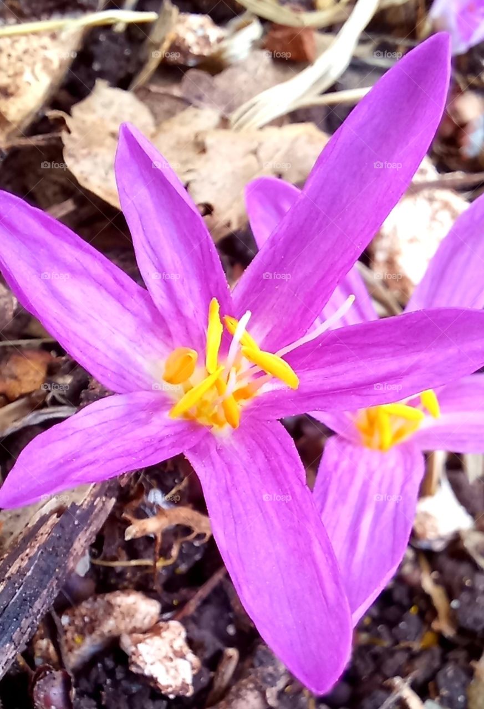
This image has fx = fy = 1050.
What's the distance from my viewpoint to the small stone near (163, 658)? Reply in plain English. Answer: It's about 155 mm away.
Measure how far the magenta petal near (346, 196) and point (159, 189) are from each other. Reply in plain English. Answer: Just about 25 mm.
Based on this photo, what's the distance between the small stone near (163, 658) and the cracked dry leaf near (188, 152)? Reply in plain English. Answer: It comes to 84 mm.
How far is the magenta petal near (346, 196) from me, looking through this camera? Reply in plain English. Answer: About 137 mm.
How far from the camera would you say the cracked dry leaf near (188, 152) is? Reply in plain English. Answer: About 180 mm from the camera.
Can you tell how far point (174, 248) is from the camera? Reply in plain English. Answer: It's about 140 mm away.
